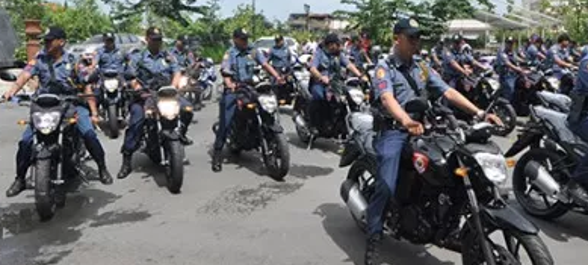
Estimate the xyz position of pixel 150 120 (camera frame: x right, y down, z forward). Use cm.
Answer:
(-160, -14, 741)

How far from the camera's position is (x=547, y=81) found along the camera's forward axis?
11.4 meters

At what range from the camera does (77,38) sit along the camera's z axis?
111ft

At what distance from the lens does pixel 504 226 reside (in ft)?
11.3

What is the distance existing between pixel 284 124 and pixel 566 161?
23.6 feet

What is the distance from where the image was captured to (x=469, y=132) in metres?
3.85

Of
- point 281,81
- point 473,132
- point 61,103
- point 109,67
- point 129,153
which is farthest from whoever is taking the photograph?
point 109,67

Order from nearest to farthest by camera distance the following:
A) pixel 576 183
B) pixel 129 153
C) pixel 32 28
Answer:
pixel 576 183 < pixel 129 153 < pixel 32 28

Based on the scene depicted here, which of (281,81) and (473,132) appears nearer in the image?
(473,132)

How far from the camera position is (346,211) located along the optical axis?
5.97 metres

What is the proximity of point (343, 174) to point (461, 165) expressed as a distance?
3931 mm

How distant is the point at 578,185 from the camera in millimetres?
4846

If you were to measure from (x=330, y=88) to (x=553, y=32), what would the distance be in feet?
105

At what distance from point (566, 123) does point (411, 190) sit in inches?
73.0

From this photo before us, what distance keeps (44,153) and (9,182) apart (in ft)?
6.48

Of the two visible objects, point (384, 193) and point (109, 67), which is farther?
point (109, 67)

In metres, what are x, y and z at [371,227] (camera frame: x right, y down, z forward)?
(0.51, 0.63, 4.25)

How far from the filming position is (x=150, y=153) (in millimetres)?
7614

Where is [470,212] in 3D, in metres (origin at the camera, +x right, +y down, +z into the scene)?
(1.03, 0.47, 3.71)

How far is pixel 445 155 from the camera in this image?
3.89 m

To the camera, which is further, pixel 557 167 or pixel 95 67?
pixel 95 67

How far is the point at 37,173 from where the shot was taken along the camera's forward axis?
18.4ft

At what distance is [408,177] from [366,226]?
530 mm
